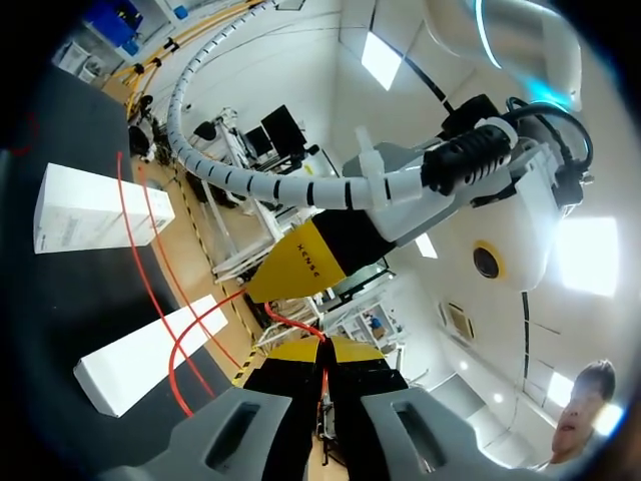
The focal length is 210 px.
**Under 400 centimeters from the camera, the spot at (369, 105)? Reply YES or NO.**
YES

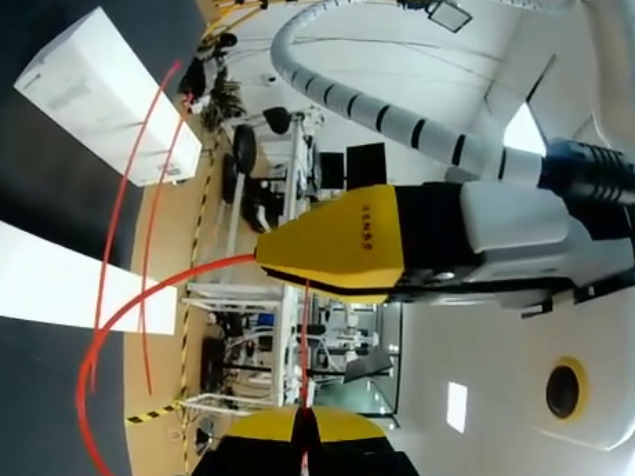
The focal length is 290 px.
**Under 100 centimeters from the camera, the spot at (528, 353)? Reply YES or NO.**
NO

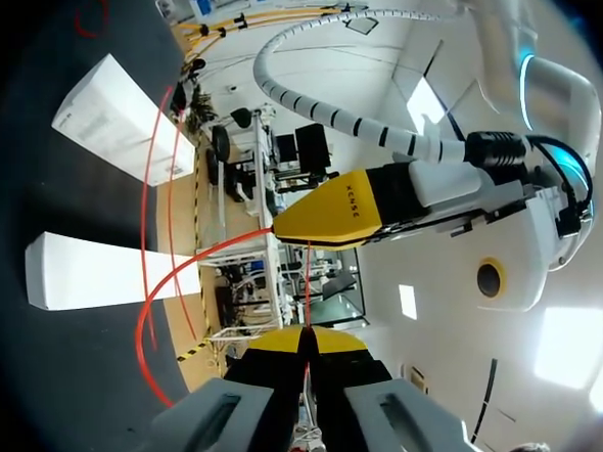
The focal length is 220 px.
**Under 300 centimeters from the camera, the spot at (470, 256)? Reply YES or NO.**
YES

